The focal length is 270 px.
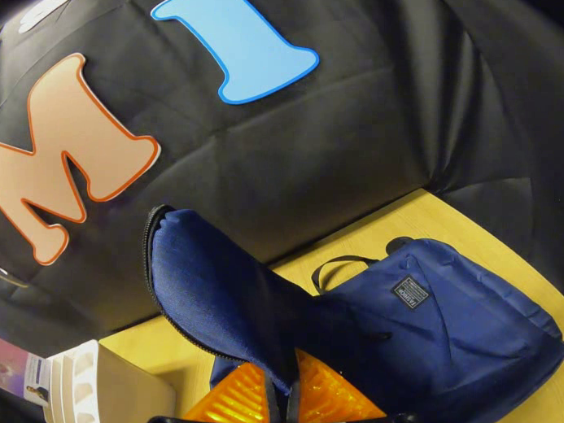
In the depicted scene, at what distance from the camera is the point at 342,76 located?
33.9cm

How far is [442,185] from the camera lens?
1.621 feet

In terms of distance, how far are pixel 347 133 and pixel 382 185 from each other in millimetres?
142

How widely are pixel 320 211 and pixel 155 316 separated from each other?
0.49m

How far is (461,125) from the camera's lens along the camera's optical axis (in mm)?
405

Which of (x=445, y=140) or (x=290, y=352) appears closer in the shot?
(x=290, y=352)

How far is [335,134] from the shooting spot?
15.20 inches

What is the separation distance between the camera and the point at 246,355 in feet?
0.32

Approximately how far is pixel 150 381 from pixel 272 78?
1.906 feet

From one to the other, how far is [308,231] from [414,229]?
0.21 metres

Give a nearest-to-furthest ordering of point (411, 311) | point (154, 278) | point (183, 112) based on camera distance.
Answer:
1. point (154, 278)
2. point (411, 311)
3. point (183, 112)

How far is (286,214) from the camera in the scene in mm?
445

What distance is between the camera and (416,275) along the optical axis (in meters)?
0.28

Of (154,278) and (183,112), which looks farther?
(183,112)

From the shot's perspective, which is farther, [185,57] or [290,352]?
[185,57]

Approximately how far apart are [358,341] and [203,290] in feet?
0.70

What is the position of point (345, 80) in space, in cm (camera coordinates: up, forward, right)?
(23.0, 34.4, 9.5)

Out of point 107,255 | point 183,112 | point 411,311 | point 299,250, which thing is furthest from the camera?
point 299,250

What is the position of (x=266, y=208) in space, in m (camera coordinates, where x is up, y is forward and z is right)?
(0.006, 0.430, -0.026)

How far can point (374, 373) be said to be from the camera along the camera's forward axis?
7.87 inches

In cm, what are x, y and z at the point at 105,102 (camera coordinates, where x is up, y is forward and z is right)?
(19.4, 28.6, -25.7)

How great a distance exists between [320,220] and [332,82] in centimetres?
27.6

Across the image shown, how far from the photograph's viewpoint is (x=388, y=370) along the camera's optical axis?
198 millimetres
